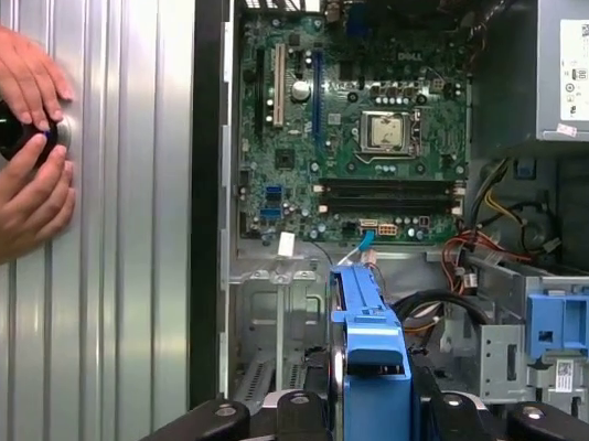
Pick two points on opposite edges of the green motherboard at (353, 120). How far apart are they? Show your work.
Actual size ≈ 22.2 cm
Endpoints: (349, 240), (356, 35)
Apparent size = √((356 - 349)² + (240 - 35)²) = 205 px
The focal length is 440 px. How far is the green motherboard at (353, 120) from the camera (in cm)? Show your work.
Distance = focal length · actual size / apparent size = 440 · 22.2 / 205 = 47.6 cm
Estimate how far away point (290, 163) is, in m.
0.470
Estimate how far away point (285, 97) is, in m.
0.468
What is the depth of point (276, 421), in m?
0.104
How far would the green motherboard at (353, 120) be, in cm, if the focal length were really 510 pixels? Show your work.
Distance = focal length · actual size / apparent size = 510 · 22.2 / 205 = 55.2 cm
